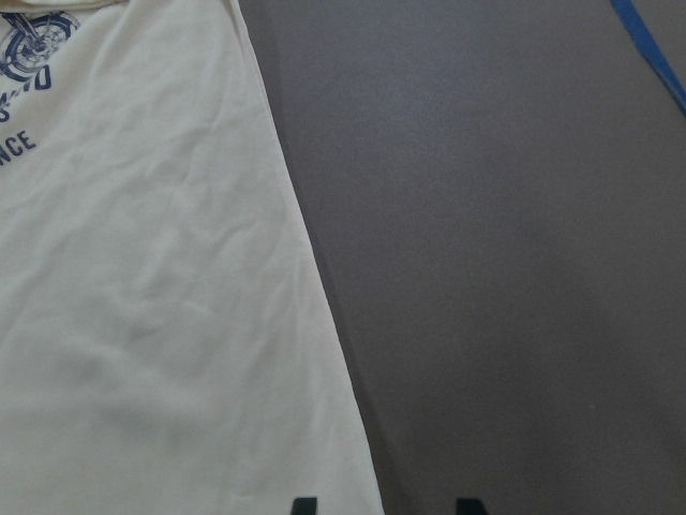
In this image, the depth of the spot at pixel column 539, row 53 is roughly 25 cm.
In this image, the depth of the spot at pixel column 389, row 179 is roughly 23 cm.
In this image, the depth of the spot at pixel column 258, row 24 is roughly 28 cm.
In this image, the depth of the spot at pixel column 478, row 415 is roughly 19 cm.
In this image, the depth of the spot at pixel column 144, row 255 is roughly 23 cm.
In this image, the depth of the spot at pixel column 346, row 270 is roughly 22 cm.
